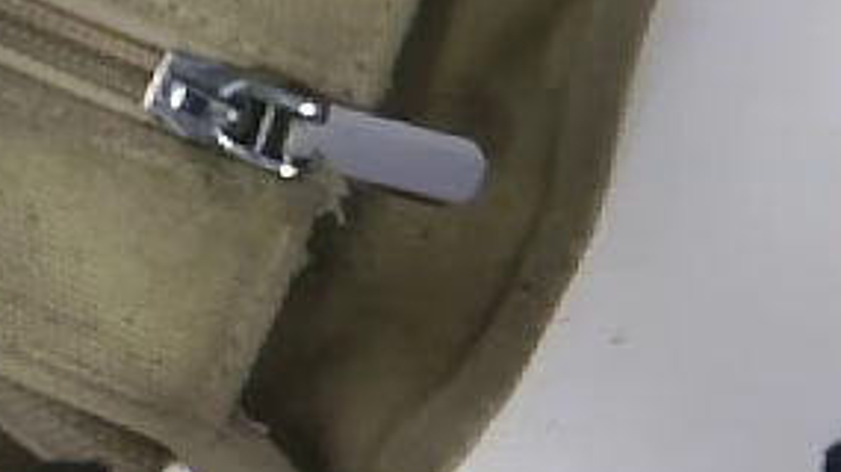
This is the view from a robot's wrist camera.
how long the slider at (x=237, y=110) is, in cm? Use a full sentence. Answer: At full length, the slider at (x=237, y=110) measures close to 4.4 centimetres.
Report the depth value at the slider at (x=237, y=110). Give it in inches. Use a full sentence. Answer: Along the camera's viewing axis, the slider at (x=237, y=110) is 7.1 inches out.
